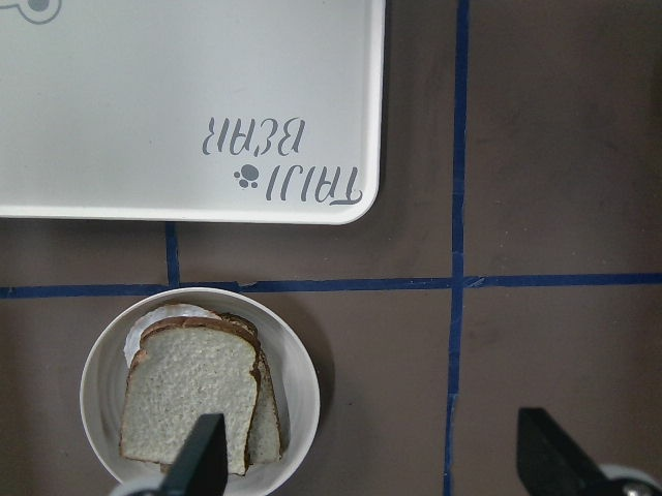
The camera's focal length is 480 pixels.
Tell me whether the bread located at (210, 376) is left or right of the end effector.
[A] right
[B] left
B
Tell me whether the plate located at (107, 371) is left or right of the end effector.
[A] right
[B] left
B
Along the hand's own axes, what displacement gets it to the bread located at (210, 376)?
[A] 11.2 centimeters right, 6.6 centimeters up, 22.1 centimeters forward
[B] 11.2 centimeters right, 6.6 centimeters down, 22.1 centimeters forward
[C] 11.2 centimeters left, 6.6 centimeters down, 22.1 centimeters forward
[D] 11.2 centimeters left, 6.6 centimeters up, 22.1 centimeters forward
C
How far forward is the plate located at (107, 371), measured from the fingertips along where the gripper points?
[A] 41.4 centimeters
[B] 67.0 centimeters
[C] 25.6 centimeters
C
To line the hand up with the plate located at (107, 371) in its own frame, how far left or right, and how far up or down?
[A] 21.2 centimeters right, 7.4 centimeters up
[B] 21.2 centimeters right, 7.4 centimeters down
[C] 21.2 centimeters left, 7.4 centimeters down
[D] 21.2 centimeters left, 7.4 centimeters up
C
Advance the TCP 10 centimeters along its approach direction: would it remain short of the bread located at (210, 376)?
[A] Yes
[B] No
A
